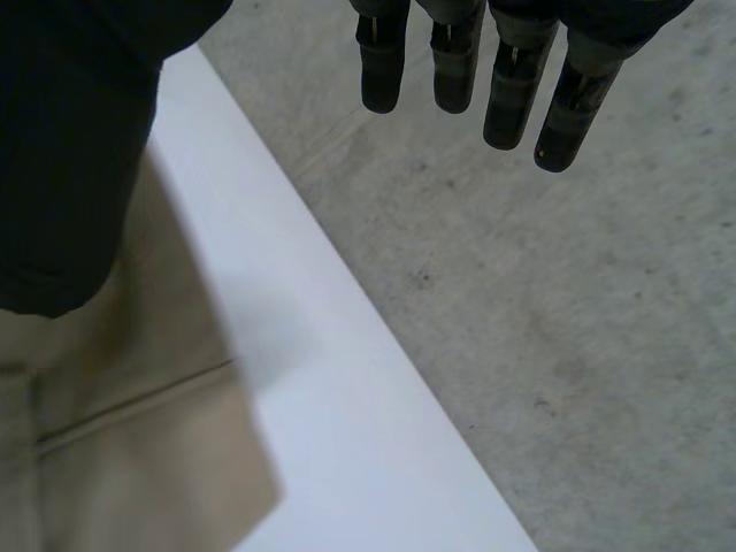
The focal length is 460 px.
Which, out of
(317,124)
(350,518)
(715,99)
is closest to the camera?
(350,518)

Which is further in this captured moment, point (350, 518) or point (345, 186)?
point (345, 186)

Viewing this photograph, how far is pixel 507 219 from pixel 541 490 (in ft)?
1.090

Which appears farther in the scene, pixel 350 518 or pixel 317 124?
pixel 317 124

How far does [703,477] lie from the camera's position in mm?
490

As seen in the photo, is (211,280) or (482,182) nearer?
(211,280)

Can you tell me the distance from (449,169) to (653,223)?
0.227m

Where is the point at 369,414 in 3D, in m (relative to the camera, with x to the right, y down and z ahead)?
(0.005, 0.128, 0.408)

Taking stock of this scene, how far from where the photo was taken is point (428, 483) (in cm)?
42.3

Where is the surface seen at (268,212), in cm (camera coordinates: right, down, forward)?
(-10.2, -6.4, 48.5)

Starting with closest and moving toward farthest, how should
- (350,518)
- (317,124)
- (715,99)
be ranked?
(350,518) → (715,99) → (317,124)

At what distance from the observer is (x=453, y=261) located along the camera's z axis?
0.551 metres

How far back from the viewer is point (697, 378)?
481mm

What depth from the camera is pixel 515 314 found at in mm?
534

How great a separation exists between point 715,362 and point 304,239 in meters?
0.463

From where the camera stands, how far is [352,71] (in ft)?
1.849

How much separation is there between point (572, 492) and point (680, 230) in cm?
32.5

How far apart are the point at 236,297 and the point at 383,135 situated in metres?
0.311

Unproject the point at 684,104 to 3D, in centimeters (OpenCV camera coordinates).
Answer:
(32.7, -17.2, 45.7)

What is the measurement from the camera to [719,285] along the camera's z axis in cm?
46.5

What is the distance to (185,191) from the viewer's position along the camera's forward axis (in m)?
0.373

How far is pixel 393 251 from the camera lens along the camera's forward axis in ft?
1.880

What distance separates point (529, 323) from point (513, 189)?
0.158 metres
